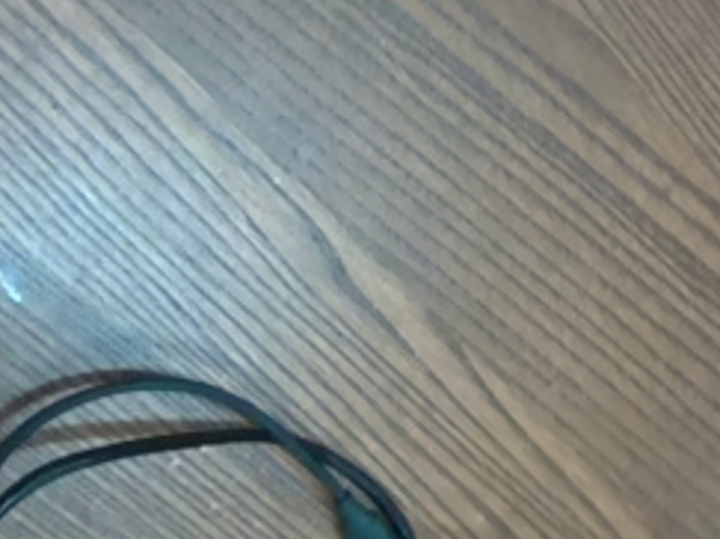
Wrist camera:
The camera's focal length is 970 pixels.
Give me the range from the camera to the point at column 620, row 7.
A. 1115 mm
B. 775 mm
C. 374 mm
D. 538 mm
C
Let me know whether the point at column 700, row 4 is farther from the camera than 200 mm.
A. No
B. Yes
B
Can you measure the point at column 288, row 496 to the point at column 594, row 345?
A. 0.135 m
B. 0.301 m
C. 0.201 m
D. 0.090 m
A
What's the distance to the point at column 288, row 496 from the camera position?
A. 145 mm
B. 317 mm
B
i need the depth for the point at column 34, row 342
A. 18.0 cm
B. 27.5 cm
B
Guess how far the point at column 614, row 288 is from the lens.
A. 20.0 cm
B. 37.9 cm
B
